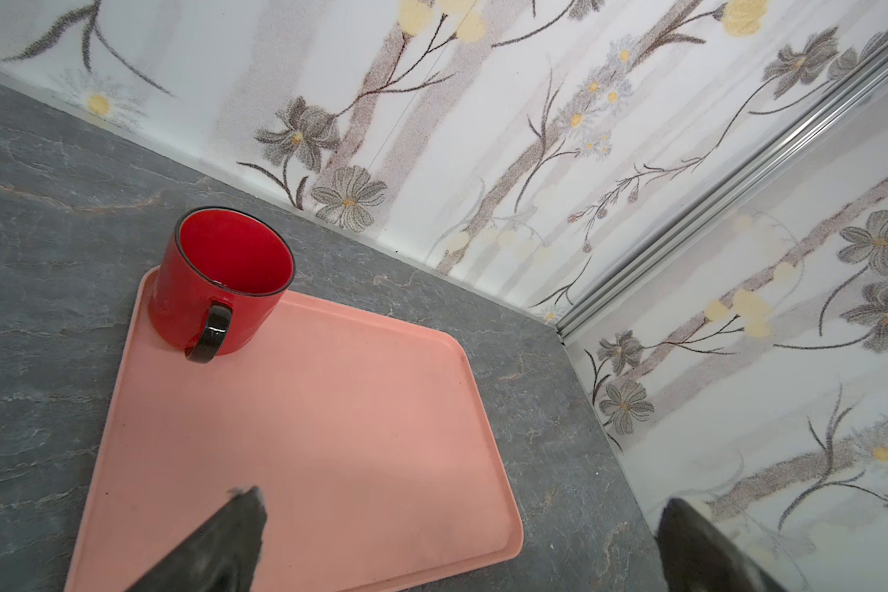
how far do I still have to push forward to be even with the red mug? about 18.3 centimeters
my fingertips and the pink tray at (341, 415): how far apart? about 32.0 centimeters
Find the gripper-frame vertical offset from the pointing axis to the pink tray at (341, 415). down by 19.0 centimeters
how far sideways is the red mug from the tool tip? left by 16.6 centimeters
